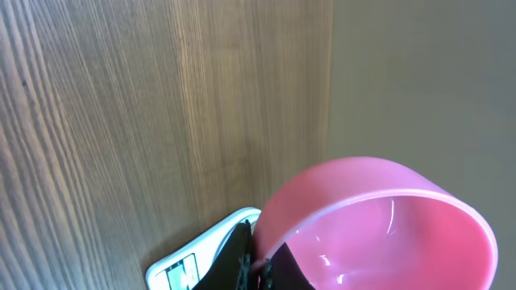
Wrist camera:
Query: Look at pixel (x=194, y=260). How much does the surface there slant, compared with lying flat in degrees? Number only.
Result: 5
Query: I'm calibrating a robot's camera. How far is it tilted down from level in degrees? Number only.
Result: 39
